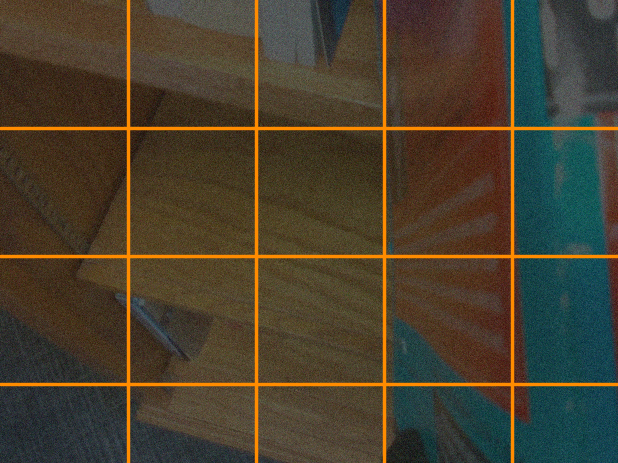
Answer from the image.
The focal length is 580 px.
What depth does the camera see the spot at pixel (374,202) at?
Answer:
54.2 cm
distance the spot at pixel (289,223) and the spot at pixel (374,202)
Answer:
8.1 cm
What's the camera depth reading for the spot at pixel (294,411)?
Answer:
83.1 cm
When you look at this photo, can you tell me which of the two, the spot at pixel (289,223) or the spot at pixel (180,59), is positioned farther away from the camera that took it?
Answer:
The spot at pixel (289,223)
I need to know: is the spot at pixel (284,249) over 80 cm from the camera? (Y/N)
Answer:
N
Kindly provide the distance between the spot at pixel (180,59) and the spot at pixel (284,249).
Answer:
31.9 cm
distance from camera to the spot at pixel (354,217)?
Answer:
53.8 cm
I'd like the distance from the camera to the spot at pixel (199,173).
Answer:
55.8 cm
